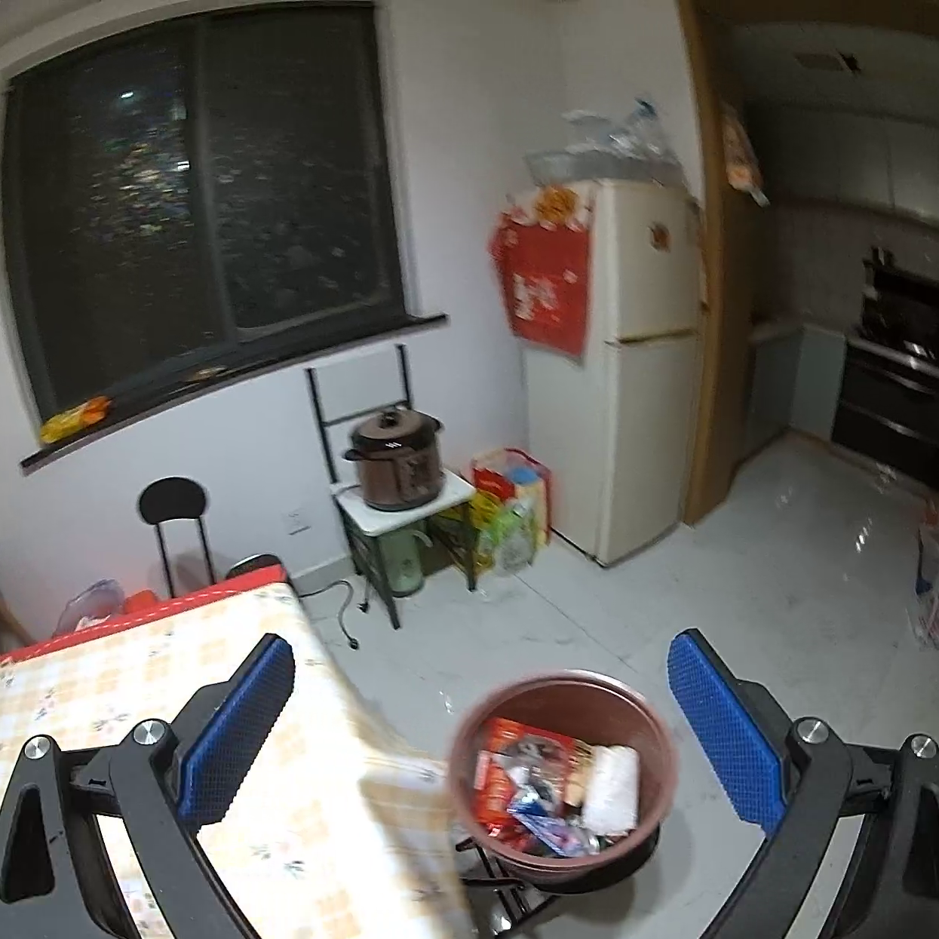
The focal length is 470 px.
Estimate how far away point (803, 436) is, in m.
2.511
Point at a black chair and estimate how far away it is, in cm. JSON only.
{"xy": [174, 499], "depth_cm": 103.1}
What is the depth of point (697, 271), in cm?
135.0
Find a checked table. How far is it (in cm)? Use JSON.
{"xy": [126, 679], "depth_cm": 51.7}
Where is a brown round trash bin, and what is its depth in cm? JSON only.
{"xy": [560, 770], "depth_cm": 51.4}
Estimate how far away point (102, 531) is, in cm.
118.3
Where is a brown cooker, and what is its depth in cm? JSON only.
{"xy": [397, 461], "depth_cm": 131.6}
